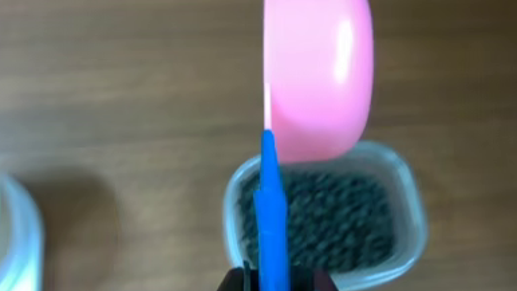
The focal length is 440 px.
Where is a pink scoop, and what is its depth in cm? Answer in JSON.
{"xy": [319, 55], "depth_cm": 12.7}
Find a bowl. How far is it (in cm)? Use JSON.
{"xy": [370, 158], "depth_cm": 38.7}
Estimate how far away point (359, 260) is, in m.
0.373
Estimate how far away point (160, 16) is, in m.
0.520
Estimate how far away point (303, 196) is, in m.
0.380
